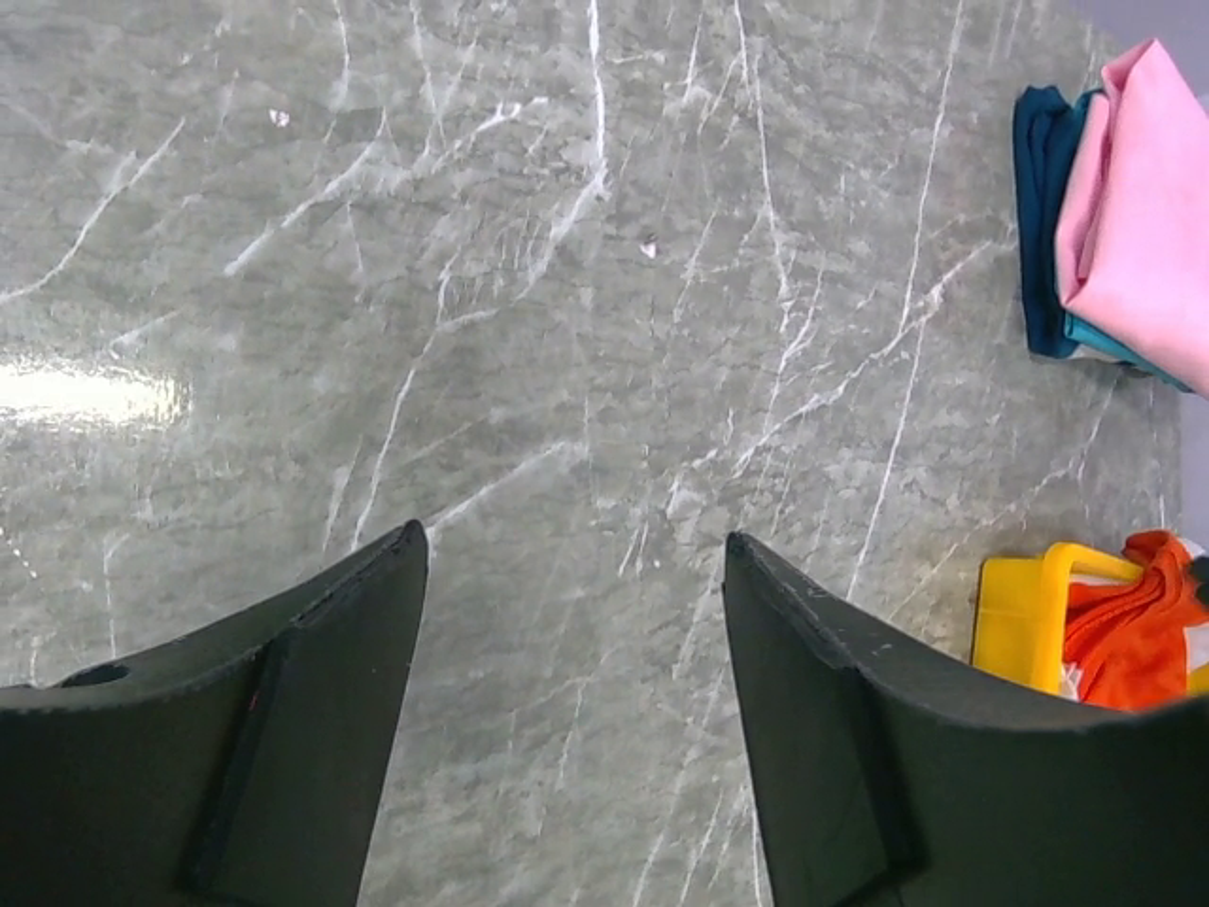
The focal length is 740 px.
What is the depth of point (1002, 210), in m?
0.540
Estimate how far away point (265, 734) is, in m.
0.082
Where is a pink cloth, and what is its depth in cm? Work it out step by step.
Location: (1130, 240)
Edge pixels: (1132, 50), (1132, 348)
Size in pixels = 348 − 50 = 298 px
Real size ≈ 20.8 cm
Depth = focal length × real size / size in pixels = 740 × 20.8 / 298 = 51.7 cm
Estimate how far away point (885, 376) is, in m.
0.467
